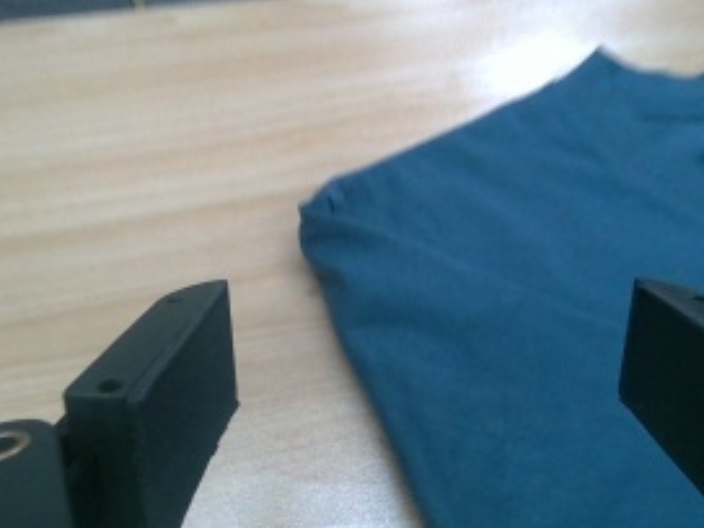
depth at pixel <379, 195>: 0.204 meters.
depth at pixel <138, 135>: 0.233 meters.
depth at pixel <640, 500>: 0.147 meters.
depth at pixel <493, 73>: 0.266 meters.
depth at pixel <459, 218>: 0.203 meters.
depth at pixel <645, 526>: 0.144 meters.
